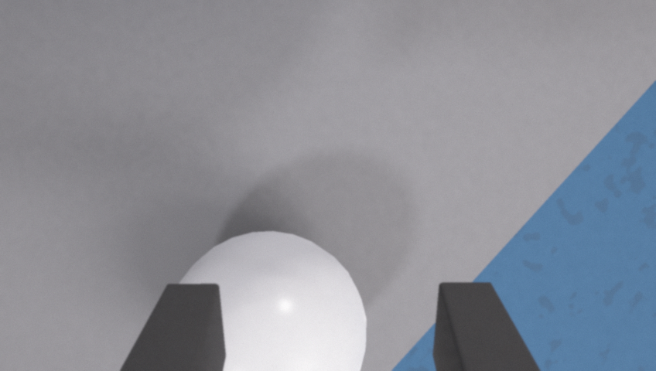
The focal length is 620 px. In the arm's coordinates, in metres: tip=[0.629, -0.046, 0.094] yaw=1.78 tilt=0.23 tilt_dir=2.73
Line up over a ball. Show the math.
Ball: pixel (284, 304)
Going straight down, the gripper lands at: (288, 179)
Offset right in the image ~ -0.005 m
Offset up in the image ~ -0.018 m
Image right, in the arm's axes = (cos(yaw), sin(yaw)) = (cos(1.78), sin(1.78)) = (-0.208, 0.978)
Image up, in the arm's axes = (-sin(yaw), cos(yaw)) = (-0.978, -0.208)
Move = offset right * image right + offset up * image up = -0.005 * (-0.208, 0.978) + (-0.018) * (-0.978, -0.208) = (0.019, -0.001) m
New position = tip + move = (0.629, -0.046) + (0.019, -0.001) = (0.648, -0.047) m
Distance to move = sqrt(0.019**2 + (-0.001)**2) = 0.019 m
Lined up already (within 0.02 m)? 0.019 < 0.02, so yes
